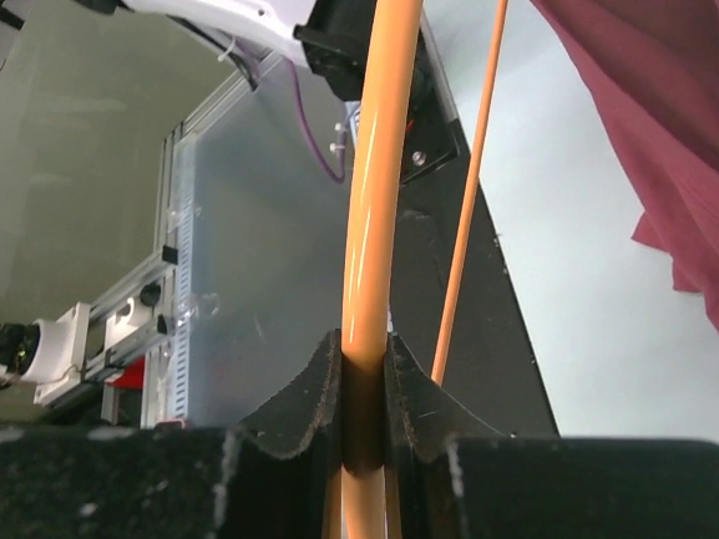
Has the orange bar at (x=384, y=164) got more than 17 centimeters of space between it and the camera?
No.
Could you estimate how much farther pixel (x=23, y=184) is from the camera than pixel (x=504, y=46)?
About 66.1 centimeters.
Pixel (x=530, y=263) — depth?
About 38.8 centimeters.
Depth of pixel (x=218, y=329) from the viewer?
About 65.2 centimeters.
Depth-wise, which is further back, pixel (x=50, y=157) or pixel (x=547, y=375)?
Pixel (x=50, y=157).
How far is pixel (x=530, y=263) to the orange bar at (x=384, y=164)?
About 30.3 centimeters.
